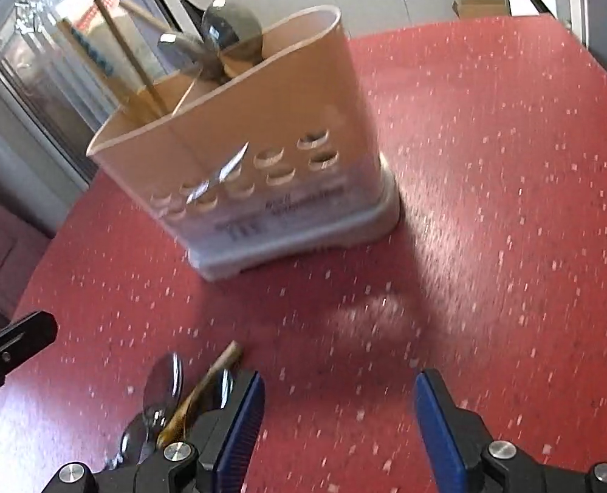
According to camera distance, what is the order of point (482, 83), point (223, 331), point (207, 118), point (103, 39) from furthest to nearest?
1. point (103, 39)
2. point (482, 83)
3. point (223, 331)
4. point (207, 118)

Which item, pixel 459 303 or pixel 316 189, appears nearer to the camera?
pixel 459 303

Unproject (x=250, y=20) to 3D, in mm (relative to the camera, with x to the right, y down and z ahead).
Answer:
(-35, -140, 200)

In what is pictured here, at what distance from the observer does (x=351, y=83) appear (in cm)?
16.9

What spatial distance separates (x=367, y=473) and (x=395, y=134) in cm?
25.5

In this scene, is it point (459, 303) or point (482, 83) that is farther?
point (482, 83)

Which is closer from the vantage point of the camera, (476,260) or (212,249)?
(476,260)

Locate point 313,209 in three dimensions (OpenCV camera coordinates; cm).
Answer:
(0.6, -2.2, 22.0)

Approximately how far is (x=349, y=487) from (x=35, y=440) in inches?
12.21

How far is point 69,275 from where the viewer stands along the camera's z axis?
15.81 inches

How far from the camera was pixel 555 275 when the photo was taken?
16.9cm

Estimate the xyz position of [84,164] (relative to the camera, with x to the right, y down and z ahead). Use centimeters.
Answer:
(-71.8, -28.5, 106.1)

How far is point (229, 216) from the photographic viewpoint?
224 mm

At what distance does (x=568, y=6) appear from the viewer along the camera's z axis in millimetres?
372

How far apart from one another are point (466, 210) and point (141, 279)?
27.3 cm

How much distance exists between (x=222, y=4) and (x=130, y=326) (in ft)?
0.82

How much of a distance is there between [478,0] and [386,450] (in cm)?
187.4

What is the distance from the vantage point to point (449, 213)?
0.23 meters

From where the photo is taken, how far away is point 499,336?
0.16m

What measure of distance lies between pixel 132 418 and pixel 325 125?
225mm

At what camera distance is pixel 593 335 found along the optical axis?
0.14 m

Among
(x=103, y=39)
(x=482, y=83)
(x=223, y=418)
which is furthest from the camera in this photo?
(x=103, y=39)

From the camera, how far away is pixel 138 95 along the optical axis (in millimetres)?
224
